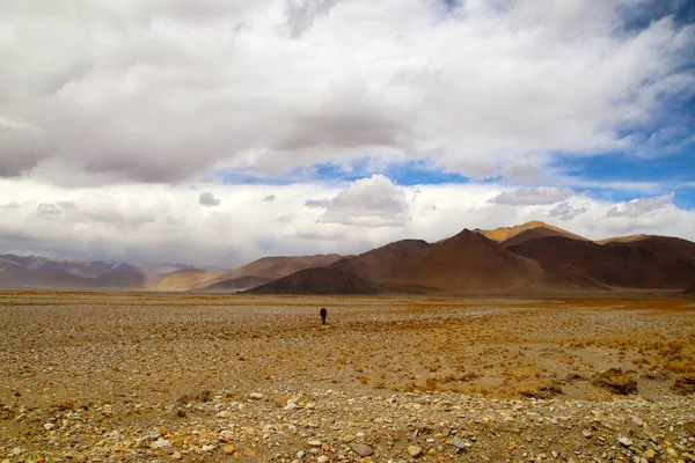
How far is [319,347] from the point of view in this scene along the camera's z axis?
2252cm

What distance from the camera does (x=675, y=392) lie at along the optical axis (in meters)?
13.2

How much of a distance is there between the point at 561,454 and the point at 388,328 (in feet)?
82.1

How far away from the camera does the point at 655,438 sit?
900 centimetres

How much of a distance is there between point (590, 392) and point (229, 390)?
9.96 metres

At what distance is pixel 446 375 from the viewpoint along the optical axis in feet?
50.8

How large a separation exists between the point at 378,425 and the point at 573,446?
3.61 meters

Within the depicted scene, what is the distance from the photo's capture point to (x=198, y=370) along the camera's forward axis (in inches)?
620

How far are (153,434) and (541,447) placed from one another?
24.1 ft

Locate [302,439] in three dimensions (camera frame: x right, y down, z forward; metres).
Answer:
(-0.83, 3.89, 8.84)

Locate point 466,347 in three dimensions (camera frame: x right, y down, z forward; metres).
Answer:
(5.63, 5.52, 22.42)

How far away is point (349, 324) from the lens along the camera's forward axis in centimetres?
3597

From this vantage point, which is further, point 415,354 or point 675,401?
point 415,354

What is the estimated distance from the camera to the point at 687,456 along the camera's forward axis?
842 centimetres

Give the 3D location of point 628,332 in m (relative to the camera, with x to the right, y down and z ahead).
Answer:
(17.50, 6.32, 29.44)

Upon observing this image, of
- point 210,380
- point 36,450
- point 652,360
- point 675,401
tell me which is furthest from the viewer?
point 652,360

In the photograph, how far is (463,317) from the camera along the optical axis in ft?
149

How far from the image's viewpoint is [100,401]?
37.8 feet

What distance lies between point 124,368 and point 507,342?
1816 centimetres

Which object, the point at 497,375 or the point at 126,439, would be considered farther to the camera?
the point at 497,375

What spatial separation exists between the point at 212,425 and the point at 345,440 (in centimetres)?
303

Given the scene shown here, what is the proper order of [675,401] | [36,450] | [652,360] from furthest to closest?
[652,360] → [675,401] → [36,450]

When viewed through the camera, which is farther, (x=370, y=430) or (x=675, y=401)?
(x=675, y=401)
